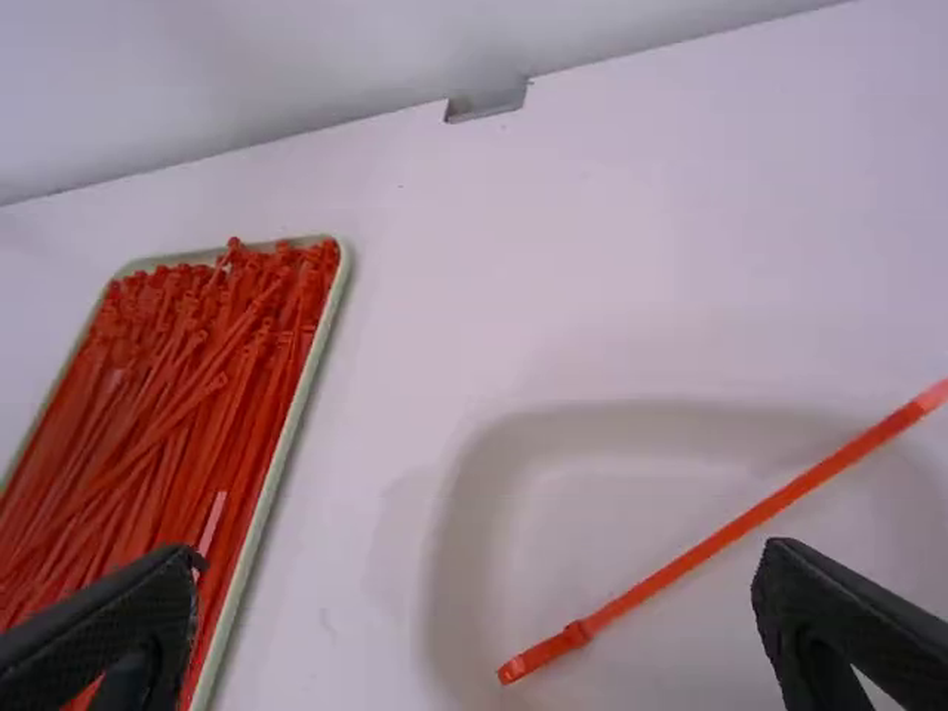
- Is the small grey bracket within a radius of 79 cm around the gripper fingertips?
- yes
